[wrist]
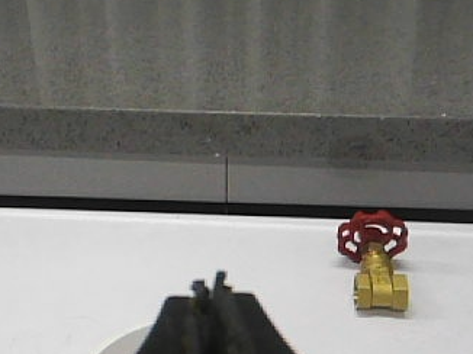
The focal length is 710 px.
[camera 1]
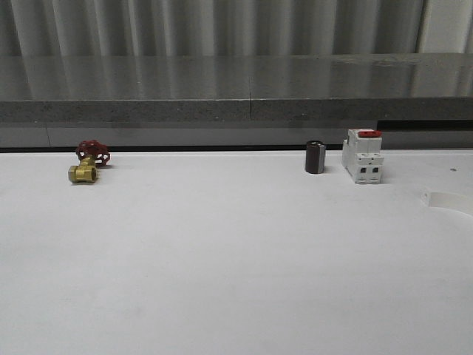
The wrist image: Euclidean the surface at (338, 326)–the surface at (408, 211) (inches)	6.7
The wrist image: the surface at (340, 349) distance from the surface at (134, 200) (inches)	9.6
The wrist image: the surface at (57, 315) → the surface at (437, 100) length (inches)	13.6
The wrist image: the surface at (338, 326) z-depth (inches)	18.9
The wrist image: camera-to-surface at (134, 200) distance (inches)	24.7
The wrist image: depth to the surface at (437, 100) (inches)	23.4
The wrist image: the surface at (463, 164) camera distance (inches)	23.0
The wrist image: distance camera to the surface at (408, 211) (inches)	24.2
